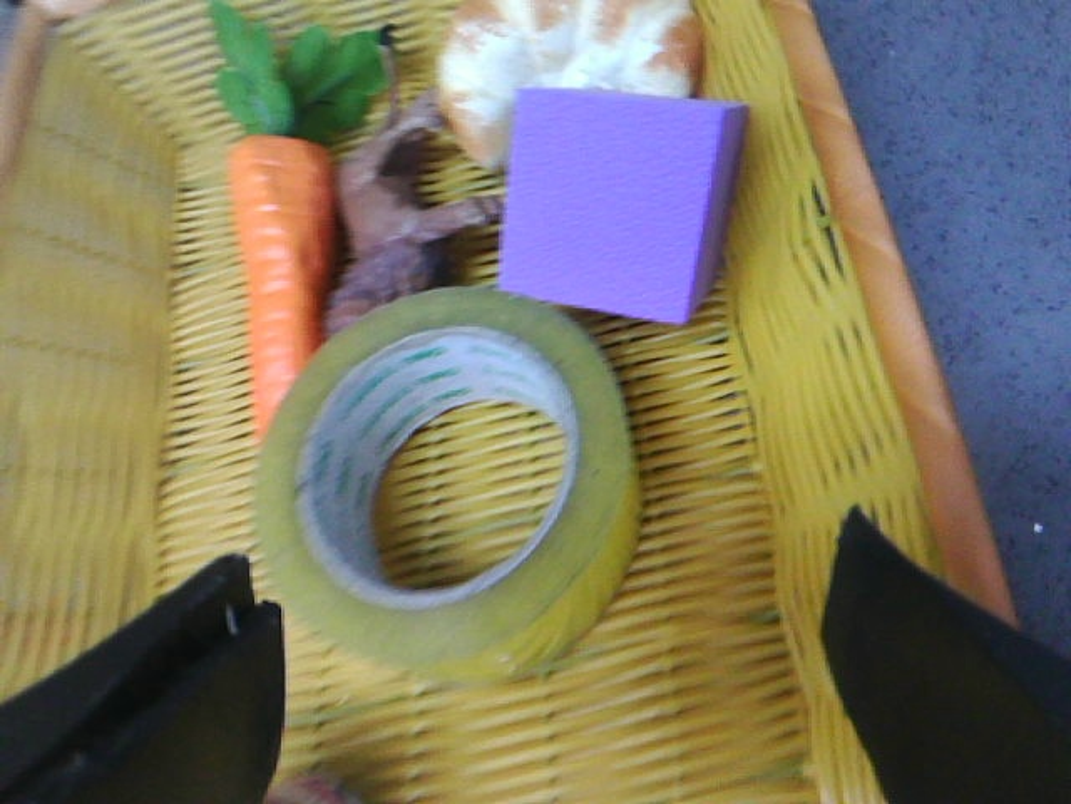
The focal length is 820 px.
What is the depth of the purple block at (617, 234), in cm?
22.6
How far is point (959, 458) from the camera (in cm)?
19.2
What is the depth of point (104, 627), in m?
0.278
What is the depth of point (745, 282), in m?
0.273
